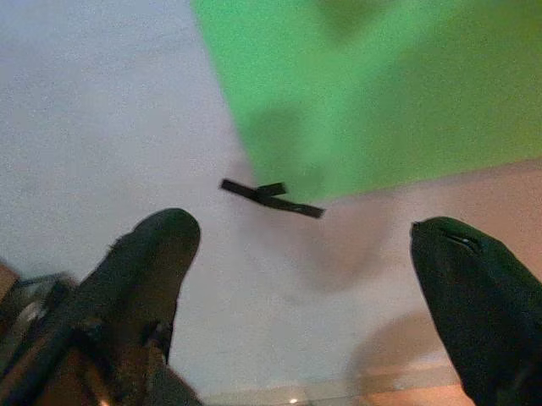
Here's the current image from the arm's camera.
point (x=262, y=117) depth (from camera) = 32.8 cm
point (x=228, y=55) camera range = 28.8 cm
closest between point (x=39, y=23) and point (x=167, y=153) = point (x=39, y=23)
depth reading for point (x=181, y=153) = 35.5 cm
camera-to-point (x=405, y=53) distance = 29.4 cm
